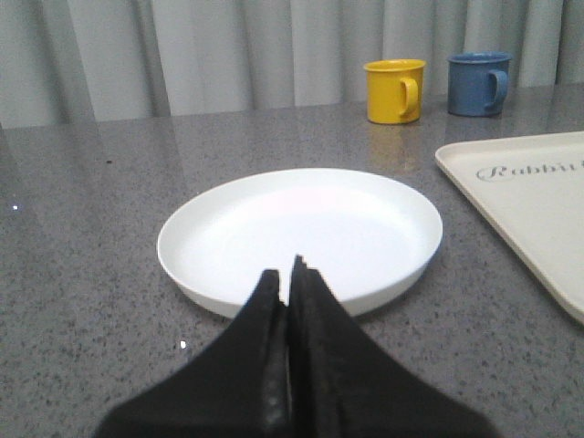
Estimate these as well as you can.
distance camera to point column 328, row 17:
0.66 metres.
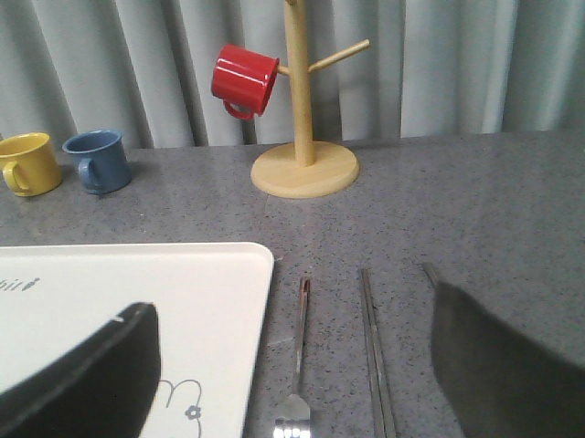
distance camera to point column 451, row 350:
0.11 metres.
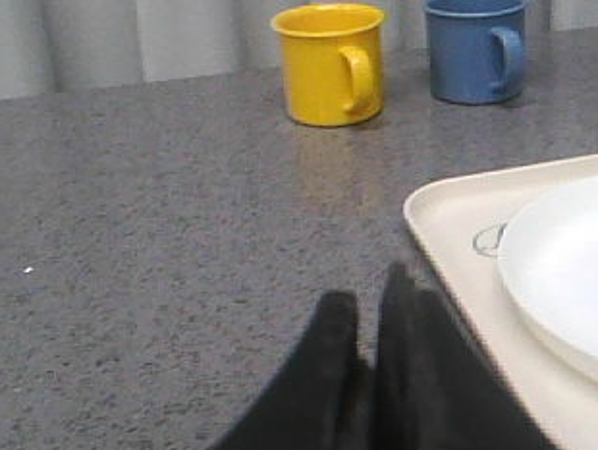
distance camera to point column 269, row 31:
0.77 metres.
